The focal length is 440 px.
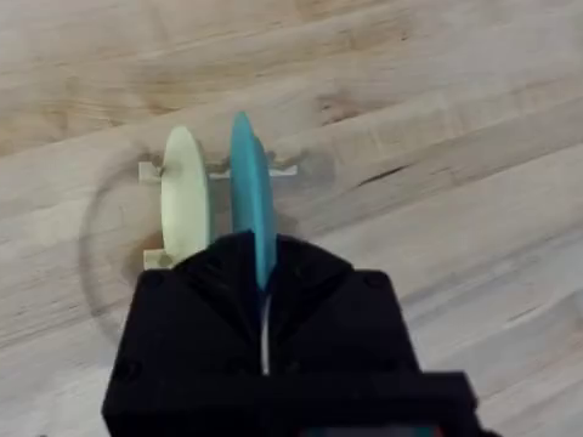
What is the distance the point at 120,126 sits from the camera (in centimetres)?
33.8

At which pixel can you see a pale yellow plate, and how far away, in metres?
(184,193), 0.275 metres

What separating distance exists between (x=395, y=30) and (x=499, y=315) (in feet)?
0.937

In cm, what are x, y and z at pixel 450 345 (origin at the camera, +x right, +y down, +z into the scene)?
(14.5, 11.7, 42.3)

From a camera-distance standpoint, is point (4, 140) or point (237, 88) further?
point (237, 88)

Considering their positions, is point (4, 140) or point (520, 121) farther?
point (520, 121)

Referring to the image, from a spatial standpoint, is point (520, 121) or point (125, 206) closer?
point (125, 206)

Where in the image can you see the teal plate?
[253, 193]

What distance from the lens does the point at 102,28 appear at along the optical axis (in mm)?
336

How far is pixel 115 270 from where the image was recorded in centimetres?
33.5

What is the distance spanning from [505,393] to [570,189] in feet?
0.699

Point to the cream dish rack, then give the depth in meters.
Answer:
(153, 174), 0.332 meters

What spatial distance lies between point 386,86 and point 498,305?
233mm

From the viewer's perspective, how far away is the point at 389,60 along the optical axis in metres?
0.412

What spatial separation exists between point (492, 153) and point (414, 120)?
8.8cm

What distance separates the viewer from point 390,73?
1.352 ft

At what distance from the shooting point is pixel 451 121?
0.430 metres

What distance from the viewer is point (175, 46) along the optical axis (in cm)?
35.3

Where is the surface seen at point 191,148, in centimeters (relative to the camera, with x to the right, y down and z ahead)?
(-5.8, -4.0, 25.1)

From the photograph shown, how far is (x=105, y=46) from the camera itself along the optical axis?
337 mm
